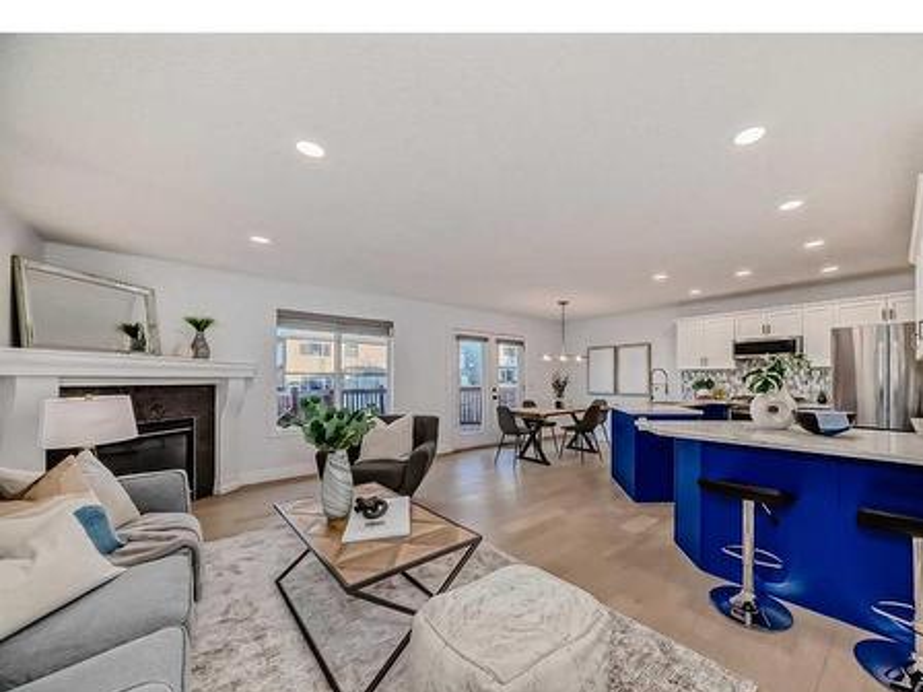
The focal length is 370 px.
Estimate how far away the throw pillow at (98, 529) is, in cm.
161.1
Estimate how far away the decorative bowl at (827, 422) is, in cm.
207.4
